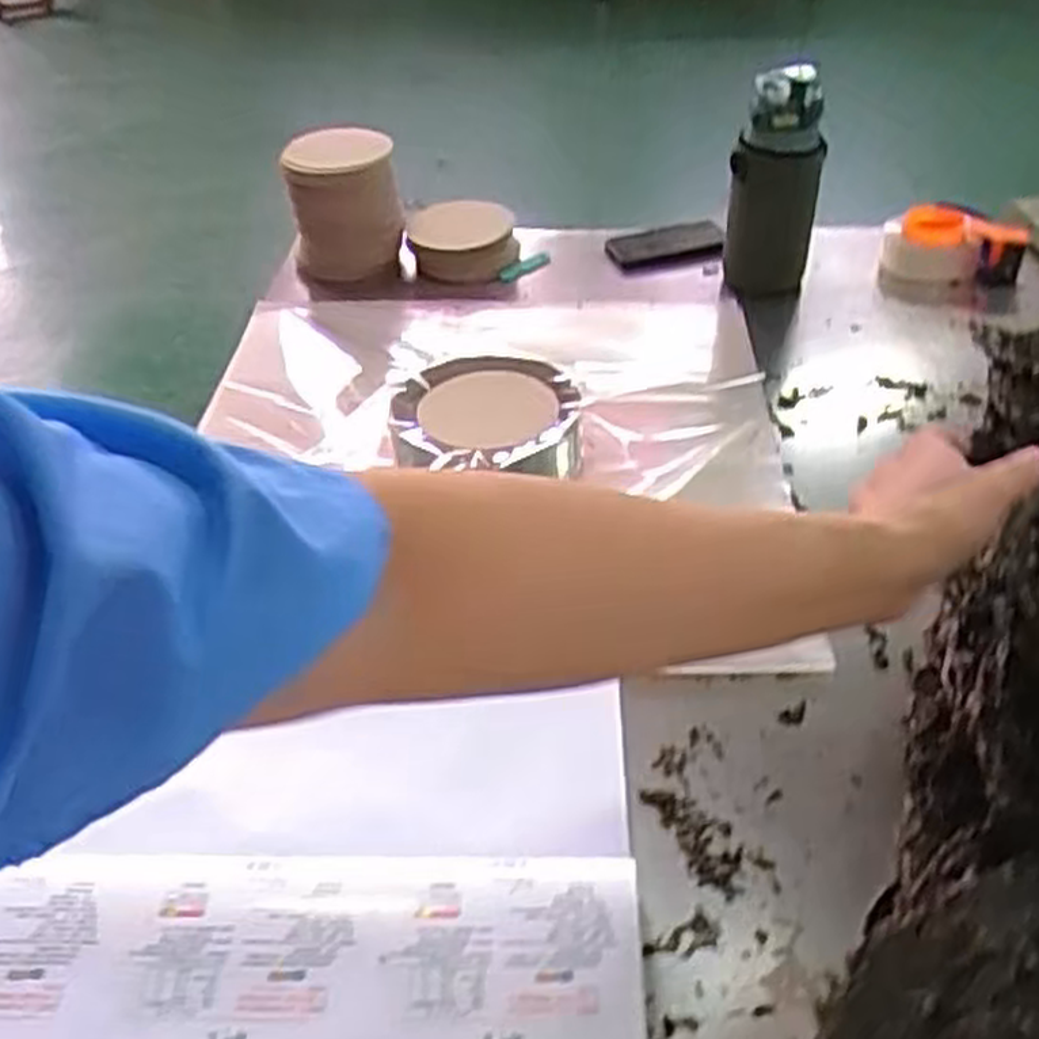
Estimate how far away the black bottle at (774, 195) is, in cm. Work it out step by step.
Edges: (787, 63), (769, 296)
Physical size: about 29.0 cm
Size in the image = sqrt((787 - 769)^2 + (296 - 63)^2) = 234 px
Focal length: about 1050 px
Depth = focal length * physical size / size in the image = 1050 * 29.0 / 234 = 130.1 cm
